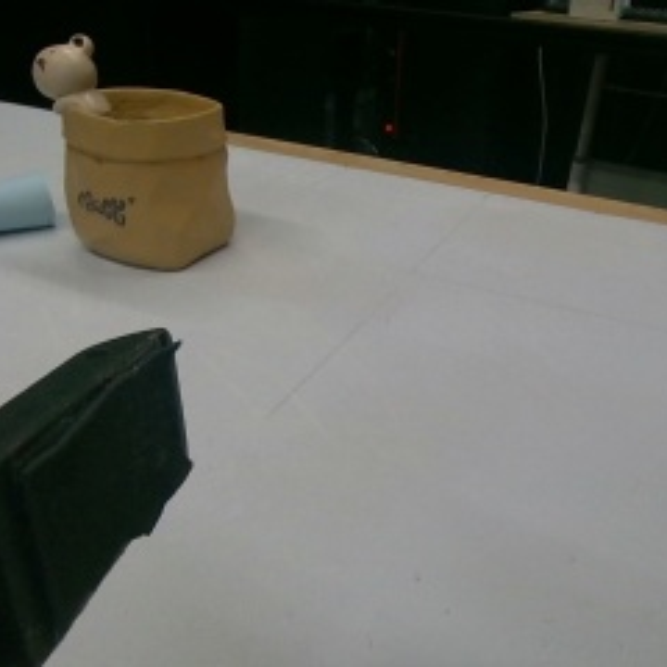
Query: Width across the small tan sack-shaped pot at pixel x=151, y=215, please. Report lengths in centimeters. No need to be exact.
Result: My estimate is 8 centimeters.
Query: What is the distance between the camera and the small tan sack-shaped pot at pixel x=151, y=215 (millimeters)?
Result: Roughly 296 millimeters.
